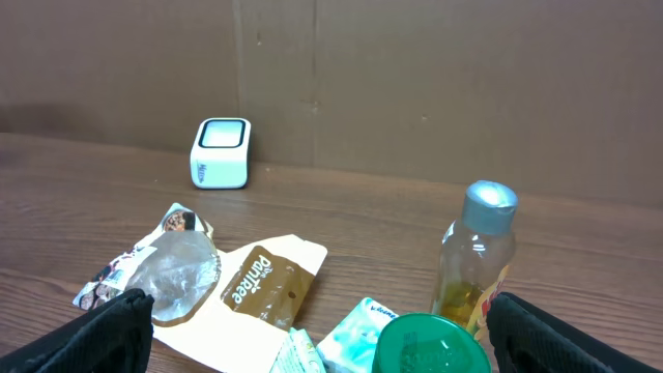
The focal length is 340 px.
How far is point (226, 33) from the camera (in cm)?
58.9
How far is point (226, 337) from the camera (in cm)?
25.2
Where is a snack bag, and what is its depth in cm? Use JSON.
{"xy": [229, 295], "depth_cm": 27.9}
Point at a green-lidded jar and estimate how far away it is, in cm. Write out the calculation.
Pixel: (427, 345)
Edge pixels: (378, 342), (477, 342)
Apparent size = 477 - 378 = 99 px
Real size ~ 6.0 cm
Distance from the camera = focal length * real size / apparent size = 340 * 6.0 / 99 = 20.6 cm
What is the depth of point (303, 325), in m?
0.312
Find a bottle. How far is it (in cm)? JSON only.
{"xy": [480, 238], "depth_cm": 21.9}
